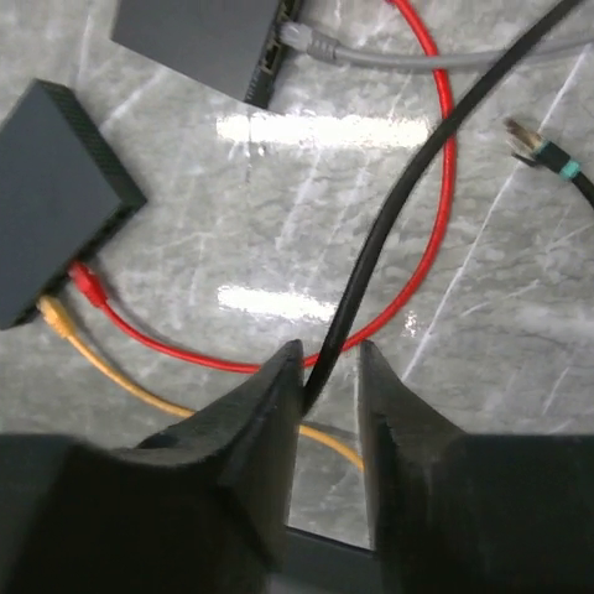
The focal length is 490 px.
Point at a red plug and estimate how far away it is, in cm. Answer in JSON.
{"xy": [83, 277], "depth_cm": 33.9}
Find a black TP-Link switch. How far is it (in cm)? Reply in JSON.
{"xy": [47, 192], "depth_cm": 32.5}
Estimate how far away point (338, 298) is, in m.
0.30
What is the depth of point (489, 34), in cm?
24.6
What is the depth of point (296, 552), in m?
0.34
